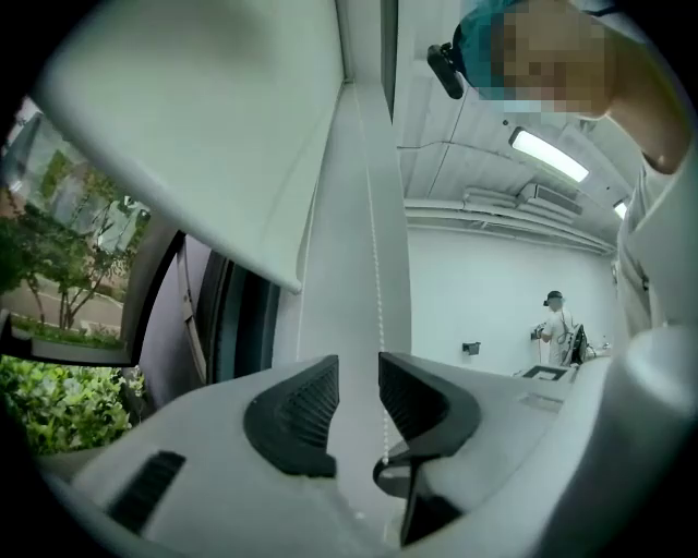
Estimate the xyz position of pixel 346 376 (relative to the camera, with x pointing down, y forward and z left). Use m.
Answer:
(0.157, 0.238, 0.010)

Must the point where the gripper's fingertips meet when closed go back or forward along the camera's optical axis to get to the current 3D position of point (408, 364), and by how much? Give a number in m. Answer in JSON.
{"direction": "back", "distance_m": 0.026}

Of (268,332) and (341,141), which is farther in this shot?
(341,141)

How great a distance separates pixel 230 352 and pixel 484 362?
2246 mm

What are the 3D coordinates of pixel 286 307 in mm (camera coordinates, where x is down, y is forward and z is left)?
(53, 277, 117)

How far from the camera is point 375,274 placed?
0.917 feet

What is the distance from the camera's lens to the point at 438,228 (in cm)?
189.8

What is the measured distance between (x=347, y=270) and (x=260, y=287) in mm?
151

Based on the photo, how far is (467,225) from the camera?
1.822 m

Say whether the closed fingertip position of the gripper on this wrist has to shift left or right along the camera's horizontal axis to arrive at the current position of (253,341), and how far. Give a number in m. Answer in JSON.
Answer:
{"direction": "left", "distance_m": 0.164}

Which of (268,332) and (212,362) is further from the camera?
(268,332)

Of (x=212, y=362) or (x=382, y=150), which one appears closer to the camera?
(x=212, y=362)

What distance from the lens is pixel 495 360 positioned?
55.98 inches

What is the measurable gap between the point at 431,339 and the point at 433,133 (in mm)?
2031

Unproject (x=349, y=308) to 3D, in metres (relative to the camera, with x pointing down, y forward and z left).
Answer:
(0.052, 0.268, 0.005)

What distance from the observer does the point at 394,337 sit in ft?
0.809

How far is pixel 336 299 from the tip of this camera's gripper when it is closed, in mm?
170

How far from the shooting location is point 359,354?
0.806ft

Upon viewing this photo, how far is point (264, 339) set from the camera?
0.233 m

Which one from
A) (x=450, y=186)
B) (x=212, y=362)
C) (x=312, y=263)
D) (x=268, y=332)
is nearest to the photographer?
(x=212, y=362)

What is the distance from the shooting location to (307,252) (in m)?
0.304

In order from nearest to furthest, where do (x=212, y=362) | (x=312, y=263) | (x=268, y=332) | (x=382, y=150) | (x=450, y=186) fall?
1. (x=212, y=362)
2. (x=268, y=332)
3. (x=312, y=263)
4. (x=382, y=150)
5. (x=450, y=186)

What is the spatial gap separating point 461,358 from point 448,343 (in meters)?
0.230

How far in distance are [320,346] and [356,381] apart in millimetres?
82

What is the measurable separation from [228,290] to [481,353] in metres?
2.231

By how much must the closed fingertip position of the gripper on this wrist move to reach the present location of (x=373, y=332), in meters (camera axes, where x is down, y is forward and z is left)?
(0.034, 0.143, -0.025)

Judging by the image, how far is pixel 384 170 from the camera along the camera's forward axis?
0.345m
